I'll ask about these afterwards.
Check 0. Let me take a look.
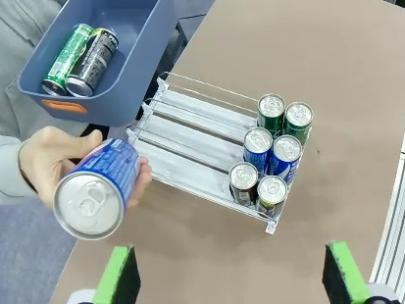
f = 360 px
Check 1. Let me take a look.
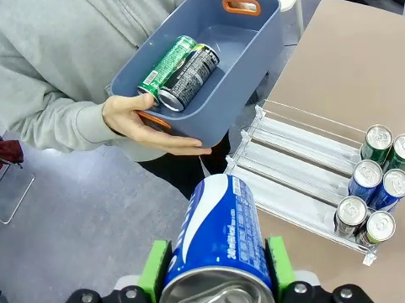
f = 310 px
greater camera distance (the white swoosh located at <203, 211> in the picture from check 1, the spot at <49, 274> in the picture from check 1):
spot at <49, 274> in the picture from check 1
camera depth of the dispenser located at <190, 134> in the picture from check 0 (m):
0.79
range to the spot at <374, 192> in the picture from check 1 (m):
0.48
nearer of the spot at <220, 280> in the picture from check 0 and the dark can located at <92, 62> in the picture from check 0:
dark can located at <92, 62> in the picture from check 0
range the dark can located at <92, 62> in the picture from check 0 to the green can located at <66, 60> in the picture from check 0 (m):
0.05
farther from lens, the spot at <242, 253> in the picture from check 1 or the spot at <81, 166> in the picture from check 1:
spot at <81, 166> in the picture from check 1
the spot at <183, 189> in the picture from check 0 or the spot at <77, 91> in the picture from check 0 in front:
spot at <77, 91> in the picture from check 0
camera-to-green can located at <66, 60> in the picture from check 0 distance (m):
0.56
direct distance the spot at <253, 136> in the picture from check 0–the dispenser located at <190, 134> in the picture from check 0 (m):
0.21
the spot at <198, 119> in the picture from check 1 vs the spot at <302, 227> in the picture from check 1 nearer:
spot at <198, 119> in the picture from check 1
